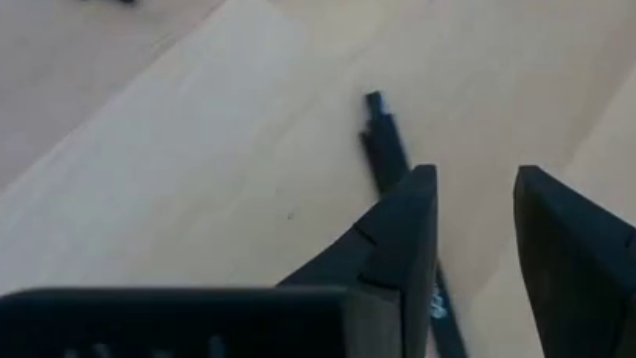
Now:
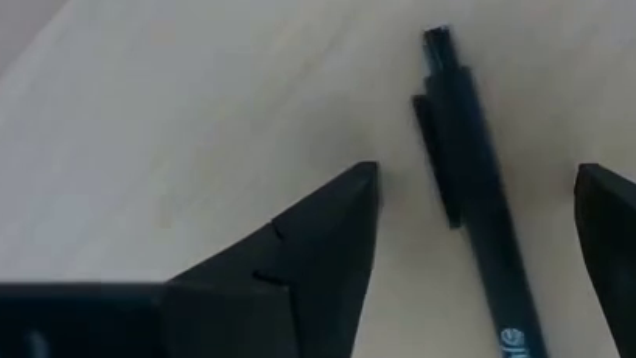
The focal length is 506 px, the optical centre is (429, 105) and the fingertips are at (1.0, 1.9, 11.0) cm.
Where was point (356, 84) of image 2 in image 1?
[316, 136]
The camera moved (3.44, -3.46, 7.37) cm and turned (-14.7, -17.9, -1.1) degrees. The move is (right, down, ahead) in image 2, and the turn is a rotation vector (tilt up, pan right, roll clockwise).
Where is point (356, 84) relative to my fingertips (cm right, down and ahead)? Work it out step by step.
In image 1: (316, 136)
Lens distortion: small
With the camera's turn undone = (316, 136) rotated by (14.7, 17.9, 1.1) degrees = (477, 4)
Disparity in x = 477 - 356 = 121 px
Pixels from centre = 477 - 429 = 48 px
Depth = (focal length * move right - pixels from centre * move ahead) / disparity = (506 * 3.44 - 48 * 7.37) / 121 = (1740.64 - 353.76) / 121 = 1386.88 / 121 = 11.5 cm
Right of the camera = (x - centre x) * depth / focal length = (356 - 429) * 11.5 / 506 = -1.7 cm
Down from the camera = (y - centre y) * depth / focal length = (84 - 105) * 11.5 / 506 = -0.5 cm
Offset = (right, down, depth) - fingertips = (-1.7, -0.5, 11.5) - (1.0, 1.9, 11.0) = (-2.7, -2.4, 0.5) cm
Between the fingers? no
